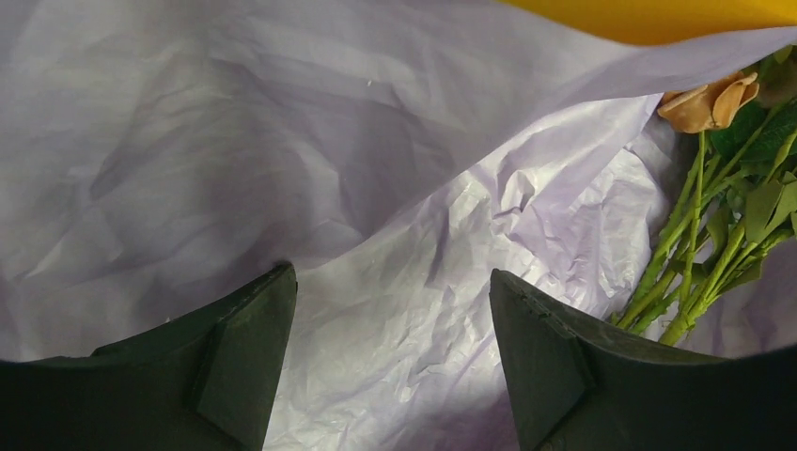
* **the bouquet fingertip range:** 193mm.
